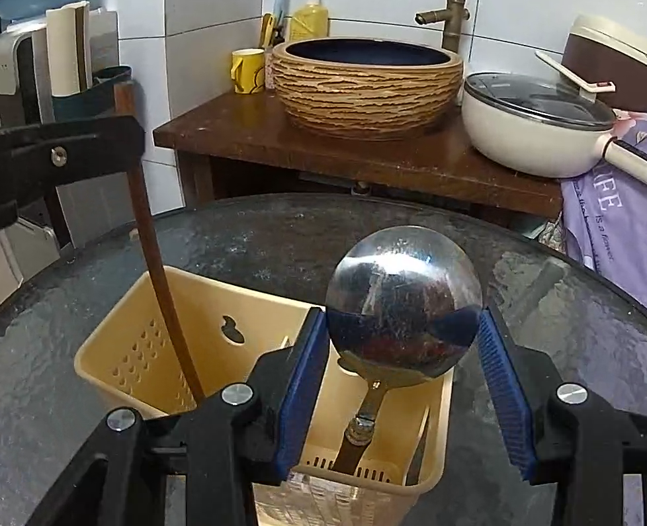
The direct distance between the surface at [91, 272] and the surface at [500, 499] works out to 18 inches.
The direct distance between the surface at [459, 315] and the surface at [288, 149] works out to 24 inches.
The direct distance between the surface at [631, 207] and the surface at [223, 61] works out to 37 inches.
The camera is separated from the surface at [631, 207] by 19 inches.
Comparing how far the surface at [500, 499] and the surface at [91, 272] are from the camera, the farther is the surface at [91, 272].
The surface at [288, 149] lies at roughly 27 inches from the camera.
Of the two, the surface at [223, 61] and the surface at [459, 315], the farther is the surface at [223, 61].
